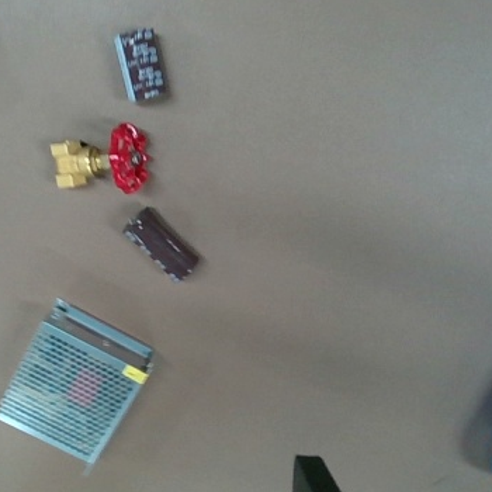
Measured from the fingertips, the red valve located at (128, 159) is two hundred eighty-one millimetres away.
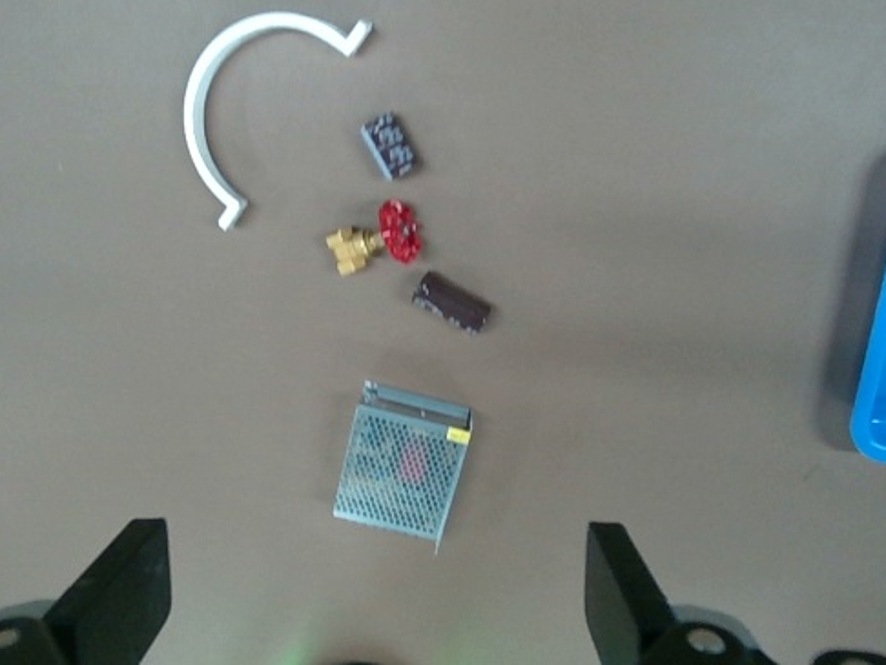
Measured from the fingertips, the red valve located at (398, 217) is four hundred eleven millimetres away.
